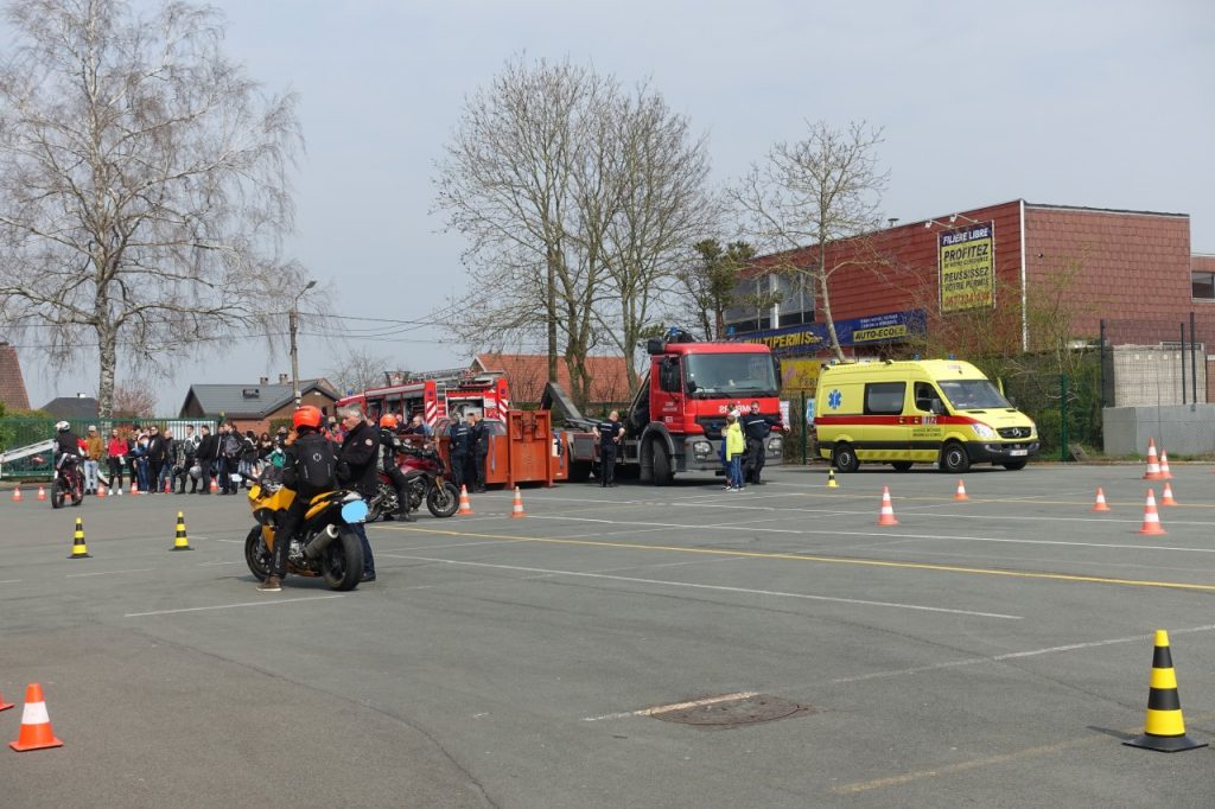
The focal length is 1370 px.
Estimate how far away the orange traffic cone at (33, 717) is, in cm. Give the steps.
Endpoints: (35, 682), (35, 750)
Real size: about 33.7 cm
Size in the image = 750 - 682 = 68 px
Distance from the camera = focal length * real size / size in the image = 1370 * 33.7 / 68 = 679.0 cm
